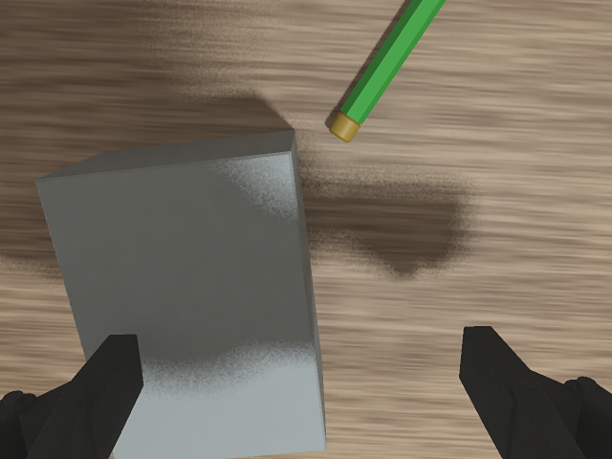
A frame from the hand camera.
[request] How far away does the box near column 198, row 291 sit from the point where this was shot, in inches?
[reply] 6.4 inches.
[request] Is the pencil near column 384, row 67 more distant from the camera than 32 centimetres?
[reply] Nope.
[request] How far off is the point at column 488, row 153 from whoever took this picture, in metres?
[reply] 0.206 metres.
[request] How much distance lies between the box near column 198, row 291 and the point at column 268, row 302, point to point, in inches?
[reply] 0.9 inches.
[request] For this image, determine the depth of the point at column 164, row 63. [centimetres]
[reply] 19.5 centimetres.
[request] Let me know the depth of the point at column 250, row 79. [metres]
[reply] 0.197 metres.
